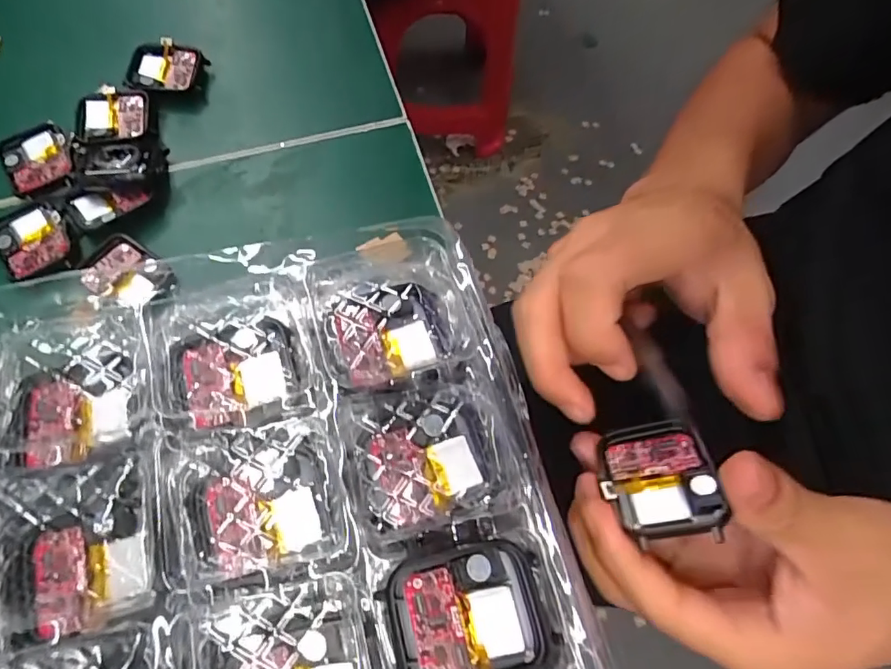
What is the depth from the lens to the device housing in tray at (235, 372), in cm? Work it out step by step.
Edges: (172, 386), (297, 361)
Physical size across the line of sight ≈ 4.4 cm
Size in pixels = √((297 − 172)² + (386 − 361)²) = 127 px
Focal length ≈ 510 px
Distance = focal length × physical size / size in pixels = 510 × 4.4 / 127 = 17.7 cm
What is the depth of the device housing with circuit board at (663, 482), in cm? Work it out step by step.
Edges: (598, 483), (720, 483)
Physical size across the line of sight ≈ 4.5 cm
Size in pixels = 720 − 598 = 122 px
Distance = focal length × physical size / size in pixels = 510 × 4.5 / 122 = 18.8 cm
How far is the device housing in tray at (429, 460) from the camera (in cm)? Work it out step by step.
Edges: (418, 392), (418, 525)
Physical size across the line of sight ≈ 4.5 cm
Size in pixels = 525 − 392 = 133 px
Distance = focal length × physical size / size in pixels = 510 × 4.5 / 133 = 17.3 cm
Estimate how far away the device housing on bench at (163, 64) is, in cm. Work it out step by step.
Edges: (129, 63), (210, 63)
Physical size across the line of sight ≈ 4.9 cm
Size in pixels = 210 − 129 = 81 px
Distance = focal length × physical size / size in pixels = 510 × 4.9 / 81 = 30.9 cm
